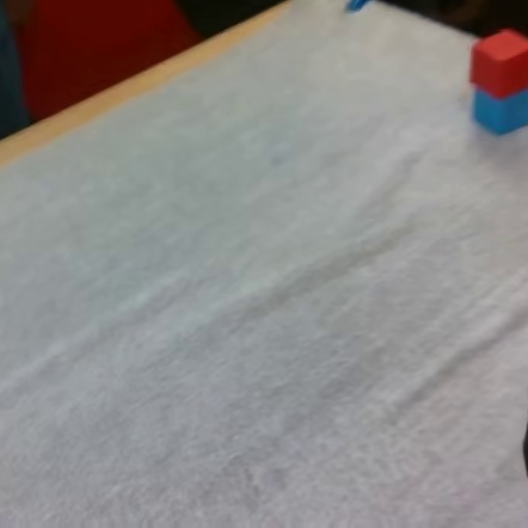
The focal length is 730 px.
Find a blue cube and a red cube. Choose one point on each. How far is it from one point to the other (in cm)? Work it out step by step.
Blue cube: at (514, 112), depth ≈ 65.2 cm
Red cube: at (505, 59), depth ≈ 61.2 cm
Offset in the image plane ≈ 4.4 cm
Depth offset = 65.2 − 61.2 = 4.0 cm
Distance = √(offset in the image plane² + depth offset²) = √(4.4² + 4.0²) = 5.9 cm
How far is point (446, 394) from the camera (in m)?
0.476
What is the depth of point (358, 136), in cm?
68.5
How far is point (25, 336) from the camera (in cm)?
55.2
